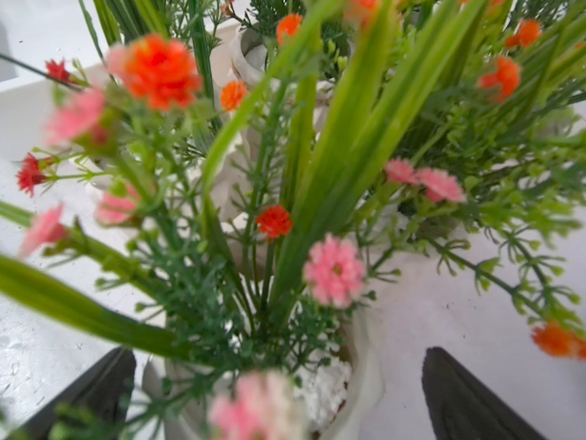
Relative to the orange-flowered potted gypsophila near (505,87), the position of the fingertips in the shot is lower.
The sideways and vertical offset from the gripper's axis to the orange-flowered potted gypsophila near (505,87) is 5 centimetres to the right and 8 centimetres up.
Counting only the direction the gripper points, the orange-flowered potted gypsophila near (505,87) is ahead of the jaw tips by 1 centimetre.
